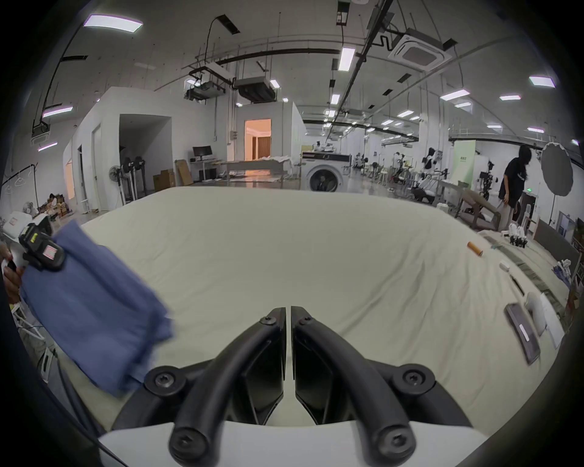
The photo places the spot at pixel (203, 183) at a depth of 5.18 m.
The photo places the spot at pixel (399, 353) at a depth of 0.16 m.
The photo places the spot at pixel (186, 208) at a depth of 0.67 m.
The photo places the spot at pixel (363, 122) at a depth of 6.71 m.
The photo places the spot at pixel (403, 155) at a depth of 6.22 m.
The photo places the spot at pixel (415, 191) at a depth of 3.85 m.
